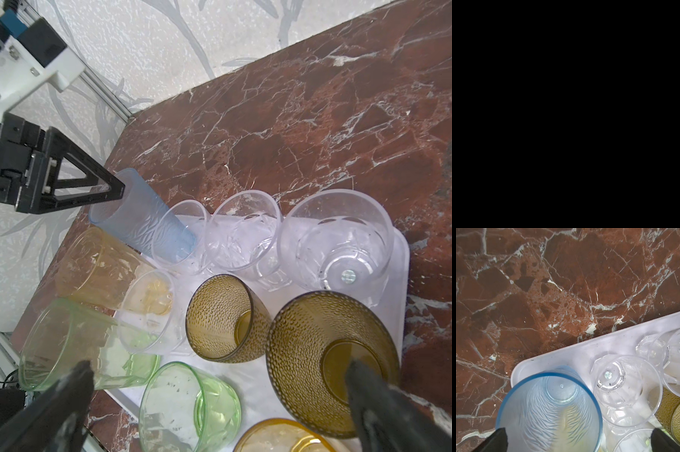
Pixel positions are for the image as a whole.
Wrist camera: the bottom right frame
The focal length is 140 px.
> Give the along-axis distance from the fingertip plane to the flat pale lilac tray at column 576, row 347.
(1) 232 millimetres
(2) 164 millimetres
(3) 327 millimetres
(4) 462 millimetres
2
